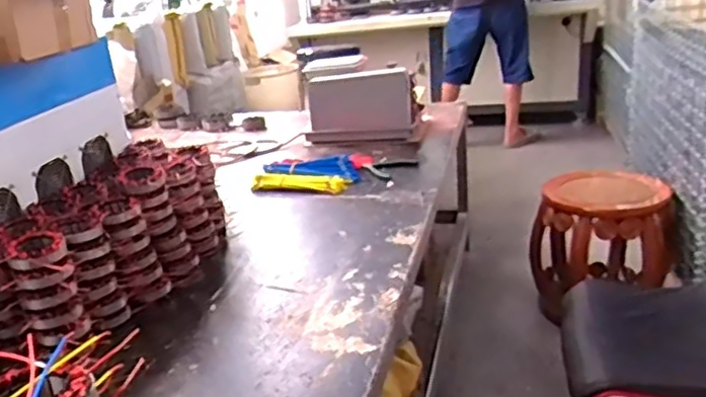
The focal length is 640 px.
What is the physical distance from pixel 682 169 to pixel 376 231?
847 mm

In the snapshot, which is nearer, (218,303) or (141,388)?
(141,388)

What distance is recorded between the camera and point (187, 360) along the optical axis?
91.5 cm

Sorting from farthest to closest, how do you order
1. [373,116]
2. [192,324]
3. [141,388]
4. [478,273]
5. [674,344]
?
[478,273], [373,116], [674,344], [192,324], [141,388]

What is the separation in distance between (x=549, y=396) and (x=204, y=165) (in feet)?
3.173

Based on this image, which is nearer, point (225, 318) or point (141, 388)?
point (141, 388)

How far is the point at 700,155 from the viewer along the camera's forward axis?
154.3cm

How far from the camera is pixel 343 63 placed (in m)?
1.926

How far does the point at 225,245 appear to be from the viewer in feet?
4.281

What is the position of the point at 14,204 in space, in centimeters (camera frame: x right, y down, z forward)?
(-59.3, 1.0, 105.4)

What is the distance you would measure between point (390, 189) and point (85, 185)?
657 mm

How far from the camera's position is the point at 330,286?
109.2 centimetres

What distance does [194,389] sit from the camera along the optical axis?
0.849 meters

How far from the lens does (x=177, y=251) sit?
1150mm

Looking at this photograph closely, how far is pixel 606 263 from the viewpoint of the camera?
194.4cm

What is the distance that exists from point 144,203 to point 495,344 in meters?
1.074

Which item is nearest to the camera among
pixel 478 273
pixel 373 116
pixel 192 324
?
pixel 192 324

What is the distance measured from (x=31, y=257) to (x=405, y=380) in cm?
83.8

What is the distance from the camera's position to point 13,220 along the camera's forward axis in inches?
40.12

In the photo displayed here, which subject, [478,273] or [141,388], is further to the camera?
[478,273]

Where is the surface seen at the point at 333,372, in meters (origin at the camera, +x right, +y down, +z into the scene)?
(-0.030, 0.233, 0.861)

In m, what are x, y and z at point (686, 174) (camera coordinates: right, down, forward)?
(0.769, -0.053, 1.654)

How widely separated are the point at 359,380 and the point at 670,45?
1390 mm
